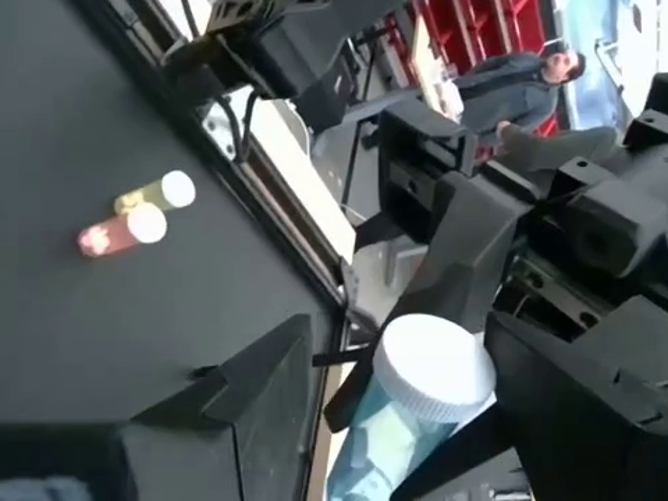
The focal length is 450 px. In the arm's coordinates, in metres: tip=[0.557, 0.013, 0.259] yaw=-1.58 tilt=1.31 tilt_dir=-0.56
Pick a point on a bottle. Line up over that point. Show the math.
Bottle: pixel (386, 416)
Going straight down, the gripper lands at: (397, 330)
Error right in the picture ≈ -0.002 m
Error up in the picture ≈ -0.020 m
Picture right, in the arm's axes = (cos(yaw), sin(yaw)) = (cos(-1.58), sin(-1.58)) = (-0.009, -1.000)
Picture up, in the arm's axes = (-sin(yaw), cos(yaw)) = (1.000, -0.009)
Move = error right × picture right + error up × picture up = -0.002 × (-0.009, -1.000) + (-0.020) × (1.000, -0.009) = (-0.020, 0.002) m
New position = tip + move = (0.557, 0.013) + (-0.020, 0.002) = (0.537, 0.015) m
Distance to move = √((-0.020)² + 0.002²) = 0.02010 m
Lined up already (within 0.02 m)? 0.02010 ≥ 0.02, so no
